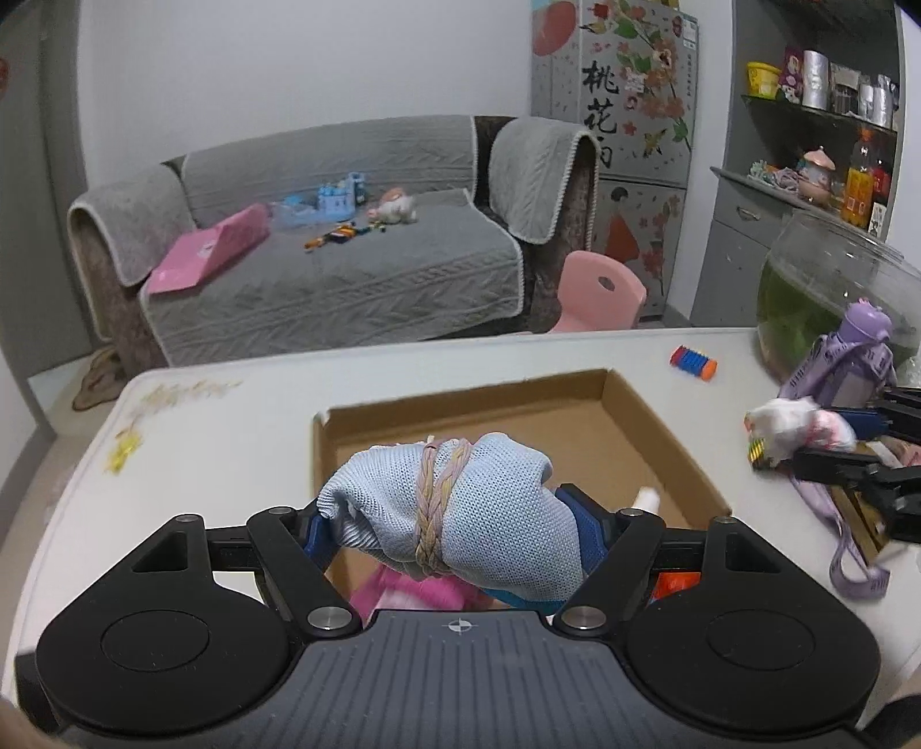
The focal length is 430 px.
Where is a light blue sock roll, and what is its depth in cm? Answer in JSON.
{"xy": [455, 513], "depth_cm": 10.9}
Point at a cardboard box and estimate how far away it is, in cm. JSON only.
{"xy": [662, 427], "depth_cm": 38.9}
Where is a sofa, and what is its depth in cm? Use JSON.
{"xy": [346, 260], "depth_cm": 113.6}
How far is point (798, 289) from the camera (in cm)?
44.3
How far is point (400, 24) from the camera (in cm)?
121.6
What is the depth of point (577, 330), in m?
1.039
